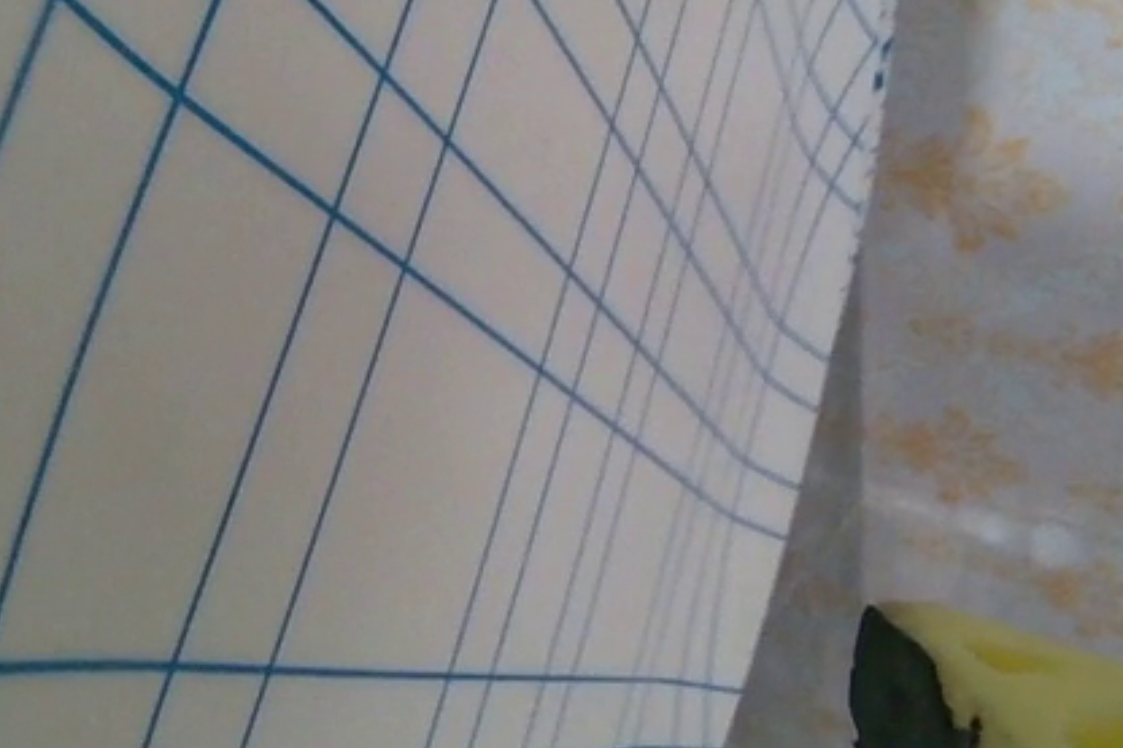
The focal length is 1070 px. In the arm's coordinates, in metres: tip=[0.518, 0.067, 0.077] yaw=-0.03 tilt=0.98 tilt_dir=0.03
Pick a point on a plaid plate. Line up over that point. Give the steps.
Plaid plate: pixel (244, 292)
Spot straight below the gripper: (244, 543)
Gap right in the picture ≈ 0.006 m
Gap up in the picture ≈ 0.026 m
Picture right, in the arm's axes = (cos(yaw), sin(yaw)) = (cos(-0.03), sin(-0.03)) = (1.000, -0.030)
Picture up, in the arm's axes = (-sin(yaw), cos(yaw)) = (0.030, 1.000)
Move = gap right · picture right + gap up · picture up = 0.006 · (1.000, -0.030) + 0.026 · (0.030, 1.000) = (0.007, 0.026) m
Target = tip + move = (0.518, 0.067) + (0.007, 0.026) = (0.525, 0.093) m
Length of the move = √(0.007² + 0.026²) = 0.027 m
Lined up already (within 0.02 m)? 0.027 ≥ 0.02, so no
